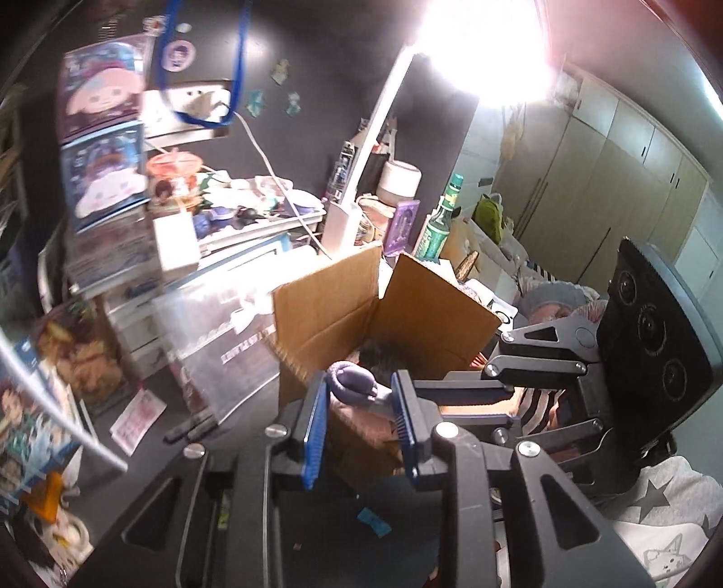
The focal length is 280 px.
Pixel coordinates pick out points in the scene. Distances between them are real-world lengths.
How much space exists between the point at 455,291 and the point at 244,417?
273 mm

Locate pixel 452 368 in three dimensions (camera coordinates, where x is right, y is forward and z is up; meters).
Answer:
(0.105, 0.299, -0.071)

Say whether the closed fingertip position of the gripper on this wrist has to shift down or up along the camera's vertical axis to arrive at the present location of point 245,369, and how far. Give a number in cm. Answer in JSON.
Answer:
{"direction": "down", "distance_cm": 3.9}

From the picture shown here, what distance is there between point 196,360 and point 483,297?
1.854 ft

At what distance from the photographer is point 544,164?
72.81 inches

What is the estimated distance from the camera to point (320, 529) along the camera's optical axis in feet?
0.70

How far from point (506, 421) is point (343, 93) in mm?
604

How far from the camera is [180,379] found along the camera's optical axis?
25.6 centimetres

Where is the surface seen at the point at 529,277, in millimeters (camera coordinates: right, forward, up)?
(987, 1394, 163)

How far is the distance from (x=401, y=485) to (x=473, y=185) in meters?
1.37

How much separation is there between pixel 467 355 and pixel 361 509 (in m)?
0.20

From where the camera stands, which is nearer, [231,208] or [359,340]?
[231,208]

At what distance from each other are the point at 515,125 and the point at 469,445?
2.48 metres

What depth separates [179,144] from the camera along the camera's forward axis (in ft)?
0.95

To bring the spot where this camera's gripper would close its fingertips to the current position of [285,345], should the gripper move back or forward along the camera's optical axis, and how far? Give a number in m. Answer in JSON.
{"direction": "forward", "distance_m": 0.103}

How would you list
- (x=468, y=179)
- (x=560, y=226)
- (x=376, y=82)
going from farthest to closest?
(x=560, y=226) → (x=468, y=179) → (x=376, y=82)

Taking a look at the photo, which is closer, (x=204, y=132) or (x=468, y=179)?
(x=204, y=132)

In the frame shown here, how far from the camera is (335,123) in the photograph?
49.0cm

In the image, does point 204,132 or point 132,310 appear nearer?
point 132,310

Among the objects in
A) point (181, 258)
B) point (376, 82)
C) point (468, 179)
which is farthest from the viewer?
point (468, 179)

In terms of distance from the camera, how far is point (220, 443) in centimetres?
25.5

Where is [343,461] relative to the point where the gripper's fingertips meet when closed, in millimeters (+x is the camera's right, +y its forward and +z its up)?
(-16, 100, -111)

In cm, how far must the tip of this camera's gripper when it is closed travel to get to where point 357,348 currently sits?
24.1

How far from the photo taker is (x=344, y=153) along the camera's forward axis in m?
0.53

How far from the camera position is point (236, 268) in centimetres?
29.3

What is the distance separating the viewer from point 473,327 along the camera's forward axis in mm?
268

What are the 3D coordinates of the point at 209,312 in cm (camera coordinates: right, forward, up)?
(-15.9, 26.4, -0.7)
